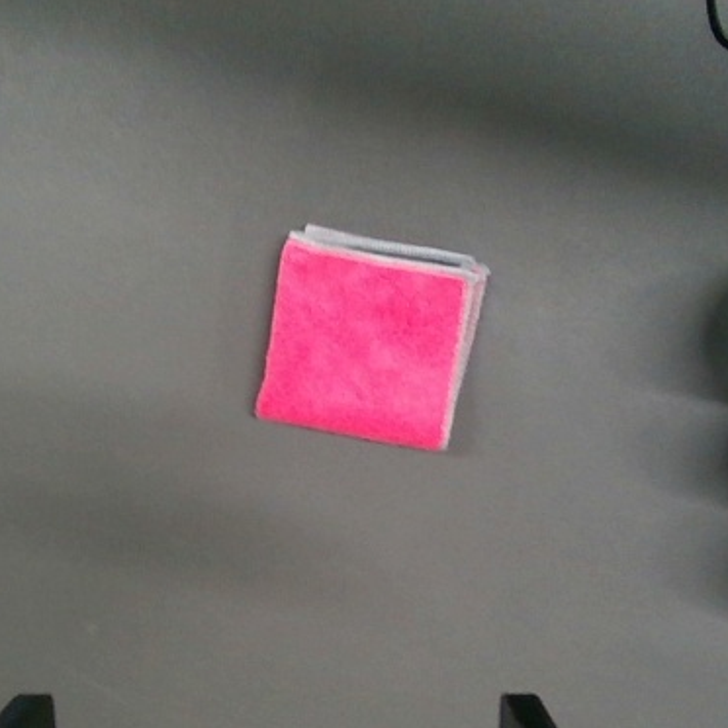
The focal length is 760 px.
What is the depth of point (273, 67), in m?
0.450
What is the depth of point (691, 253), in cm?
45.5
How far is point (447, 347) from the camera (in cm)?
46.0
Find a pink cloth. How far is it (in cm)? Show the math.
Location: (374, 323)
Endpoints: (273, 320), (467, 357)
Size in the image = sqrt((467 - 273)^2 + (357 - 320)^2) = 197 px
True size ≈ 12.1 cm
Distance = focal length * true size / size in the image = 760 * 12.1 / 197 = 46.7 cm
